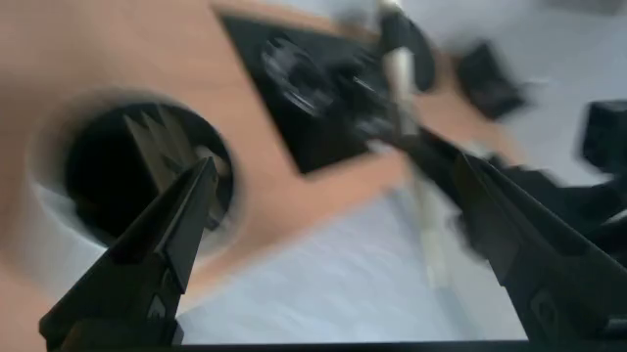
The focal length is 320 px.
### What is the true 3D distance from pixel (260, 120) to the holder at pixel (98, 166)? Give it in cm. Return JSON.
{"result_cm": 43.8}

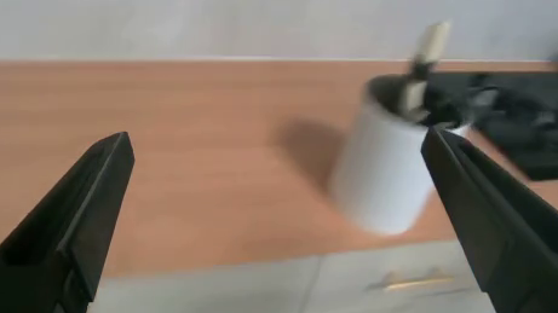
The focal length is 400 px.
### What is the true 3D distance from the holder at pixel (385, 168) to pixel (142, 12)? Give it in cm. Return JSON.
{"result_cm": 65.3}

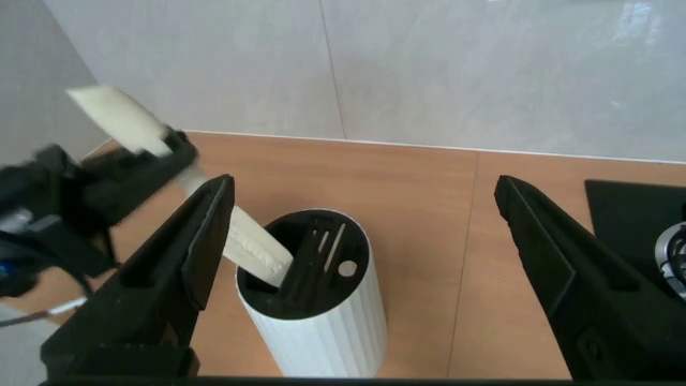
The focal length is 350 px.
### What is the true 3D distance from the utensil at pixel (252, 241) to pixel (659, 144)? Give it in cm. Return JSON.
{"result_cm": 71.2}

